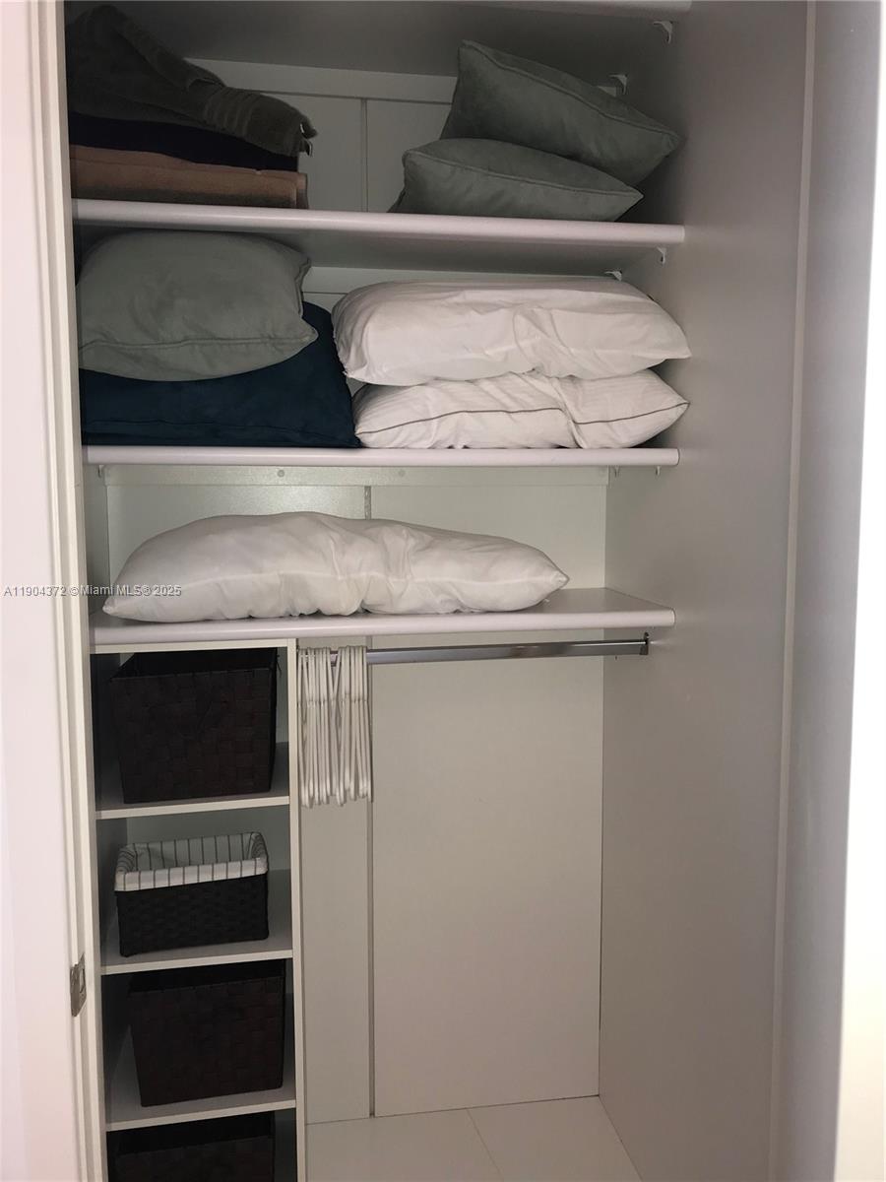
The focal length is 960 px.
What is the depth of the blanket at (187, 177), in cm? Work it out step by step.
Endpoints: (70, 172), (306, 186)
Real size ≈ 42.8 cm
Size in pixels = √((306 - 70)² + (186 - 172)²) = 236 px
Distance from the camera = focal length × real size / size in pixels = 960 × 42.8 / 236 = 174.1 cm
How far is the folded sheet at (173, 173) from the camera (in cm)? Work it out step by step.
Endpoints: (70, 172), (307, 187)
Real size ≈ 43.0 cm
Size in pixels = √((307 - 70)² + (187 - 172)²) = 237 px
Distance from the camera = focal length × real size / size in pixels = 960 × 43.0 / 237 = 174.2 cm
